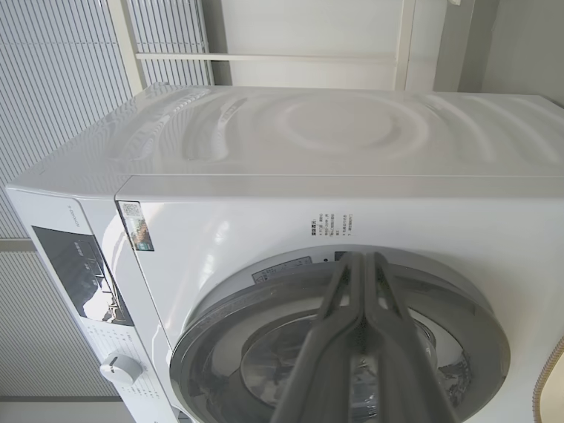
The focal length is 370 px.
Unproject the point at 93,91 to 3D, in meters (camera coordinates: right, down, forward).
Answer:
(-0.691, -0.445, 1.529)

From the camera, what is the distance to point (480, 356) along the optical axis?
427 mm

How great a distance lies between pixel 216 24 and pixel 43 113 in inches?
31.68

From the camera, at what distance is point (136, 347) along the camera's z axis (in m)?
0.575

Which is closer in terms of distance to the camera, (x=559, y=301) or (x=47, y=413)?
(x=559, y=301)

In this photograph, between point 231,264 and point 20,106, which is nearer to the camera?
point 231,264

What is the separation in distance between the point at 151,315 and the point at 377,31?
3.612 feet

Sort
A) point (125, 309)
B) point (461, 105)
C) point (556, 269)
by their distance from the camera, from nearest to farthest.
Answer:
point (556, 269)
point (125, 309)
point (461, 105)

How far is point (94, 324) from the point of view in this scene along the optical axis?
0.568 m

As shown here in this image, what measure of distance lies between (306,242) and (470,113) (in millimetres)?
415

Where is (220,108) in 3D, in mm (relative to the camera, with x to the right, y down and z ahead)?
(-104, -177, 672)

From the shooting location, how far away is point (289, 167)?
473 mm

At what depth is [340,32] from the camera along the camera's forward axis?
1.211 meters

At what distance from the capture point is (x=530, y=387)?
520 millimetres

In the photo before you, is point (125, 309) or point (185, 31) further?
point (185, 31)

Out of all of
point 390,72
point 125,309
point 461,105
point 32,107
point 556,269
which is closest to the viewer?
point 556,269

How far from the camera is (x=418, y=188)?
410mm

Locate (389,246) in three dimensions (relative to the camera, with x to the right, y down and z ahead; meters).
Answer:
(0.124, 0.041, 0.412)

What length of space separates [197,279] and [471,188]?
1.153 feet

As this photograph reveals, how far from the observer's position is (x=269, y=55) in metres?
1.283

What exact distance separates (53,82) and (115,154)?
48.89 inches

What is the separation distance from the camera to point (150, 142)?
0.563 meters

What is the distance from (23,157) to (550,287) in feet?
6.299
